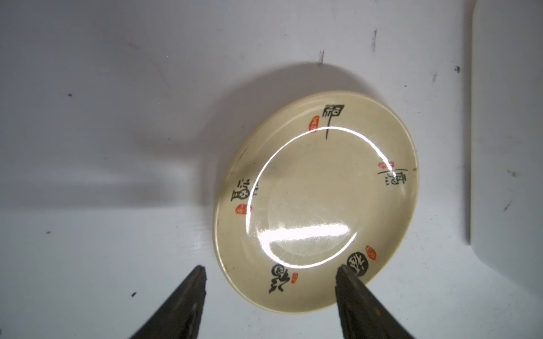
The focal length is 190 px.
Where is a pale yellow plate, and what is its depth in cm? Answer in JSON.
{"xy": [314, 199], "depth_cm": 14.1}
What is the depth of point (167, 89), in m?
0.099
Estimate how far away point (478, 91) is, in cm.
14.3
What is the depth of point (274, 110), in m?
0.117
